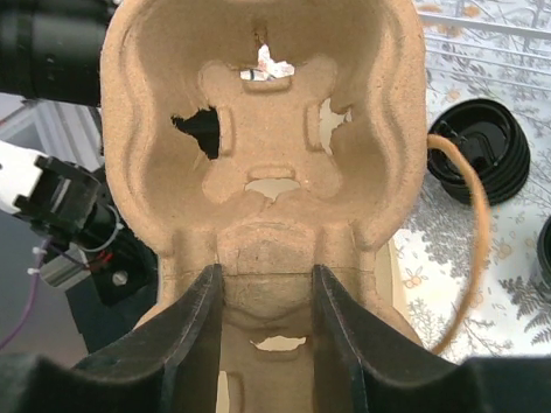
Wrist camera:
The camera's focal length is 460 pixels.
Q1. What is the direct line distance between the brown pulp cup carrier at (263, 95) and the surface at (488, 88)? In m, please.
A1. 0.460 meters

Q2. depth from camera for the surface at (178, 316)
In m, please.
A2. 0.098 meters

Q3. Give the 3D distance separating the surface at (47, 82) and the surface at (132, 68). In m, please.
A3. 0.092 meters

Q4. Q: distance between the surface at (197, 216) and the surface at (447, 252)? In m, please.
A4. 0.381 meters

